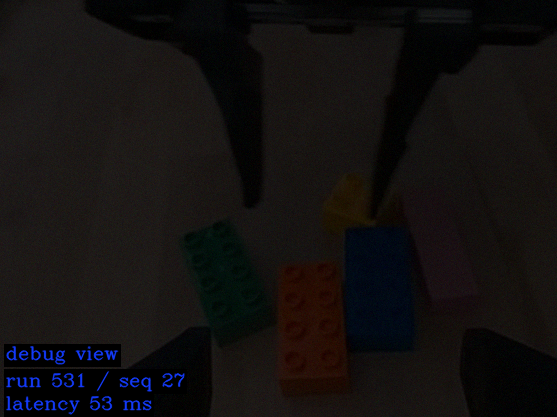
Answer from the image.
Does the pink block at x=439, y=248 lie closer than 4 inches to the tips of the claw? nope
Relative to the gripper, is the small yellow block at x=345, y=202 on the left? nope
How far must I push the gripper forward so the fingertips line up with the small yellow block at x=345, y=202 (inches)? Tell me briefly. Something like 7.8 inches.
